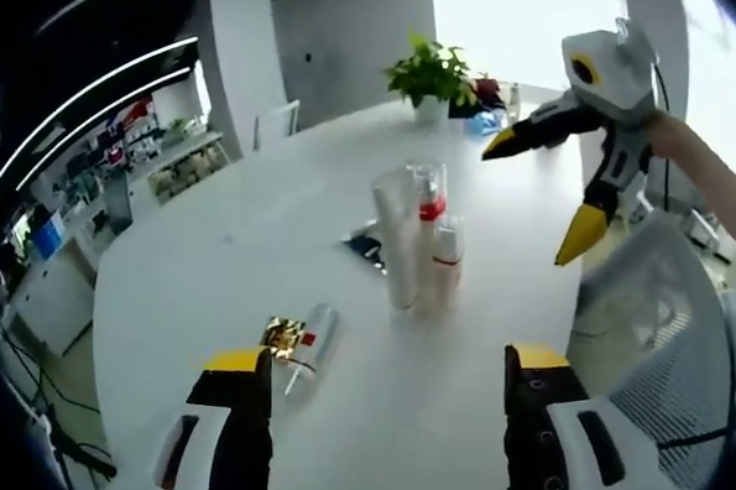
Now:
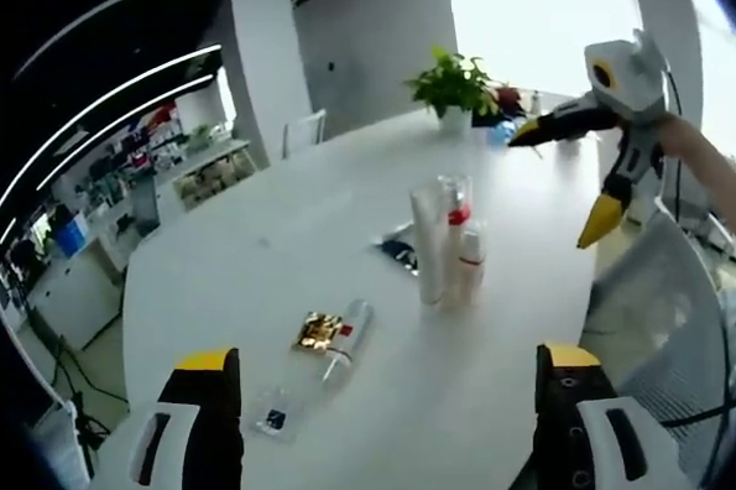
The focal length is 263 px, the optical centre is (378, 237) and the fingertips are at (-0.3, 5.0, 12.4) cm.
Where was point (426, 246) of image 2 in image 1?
[393, 244]
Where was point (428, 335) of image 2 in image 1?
[401, 343]
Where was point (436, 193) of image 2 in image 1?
[403, 183]
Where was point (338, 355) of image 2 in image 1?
[299, 367]
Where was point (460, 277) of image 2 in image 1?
[435, 279]
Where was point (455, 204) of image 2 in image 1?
[428, 196]
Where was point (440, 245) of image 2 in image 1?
[411, 243]
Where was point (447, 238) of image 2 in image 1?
[418, 234]
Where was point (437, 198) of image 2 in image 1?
[404, 189]
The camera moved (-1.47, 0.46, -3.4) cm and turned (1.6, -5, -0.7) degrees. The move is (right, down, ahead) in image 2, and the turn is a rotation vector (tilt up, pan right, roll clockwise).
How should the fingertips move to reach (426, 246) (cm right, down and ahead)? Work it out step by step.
In image 1: (393, 244)
Lens distortion: small
Corrected for the turn = (393, 244) rotated by (-1.6, 5, 0.7) degrees = (416, 252)
Shift in x = 416 − 426 = -10 px
Pixels from centre = 416 − 378 = 38 px
Depth = (focal length × move right − pixels from centre × move ahead) ÷ shift = (263 × (-1.47) − 38 × (-3.4)) ÷ (-10) = (-386.61 − (-129.2)) ÷ (-10) = -257.41 ÷ (-10) = 25.7 cm
Right of the camera = (x − centre x) × depth ÷ focal length = (426 − 378) × 25.7 ÷ 263 = 4.7 cm
Down from the camera = (y − centre y) × depth ÷ focal length = (246 − 237) × 25.7 ÷ 263 = 0.9 cm
From the fingertips = (right, down, depth) − fingertips = (4.7, 0.9, 25.7) − (-0.3, 5.0, 12.4) = (5.0, -4.1, 13.3) cm
Would the fingertips close on that exact spot? no
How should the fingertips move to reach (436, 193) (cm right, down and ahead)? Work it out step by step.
In image 1: (403, 183)
Lens distortion: small
Corrected for the turn = (403, 183) rotated by (-1.6, 5, 0.7) degrees = (427, 190)
Shift in x = 427 − 436 = -9 px, too small to triangulate
Estimated depth ≈ 24.9 cm
Right of the camera ≈ 5.6 cm
Down from the camera ≈ -4.3 cm
From the fingertips = (right, down, depth) − fingertips = (5.6, -4.3, 24.9) − (-0.3, 5.0, 12.4) = (5.9, -9.3, 12.5) cm
Would the fingertips close on that exact spot? no
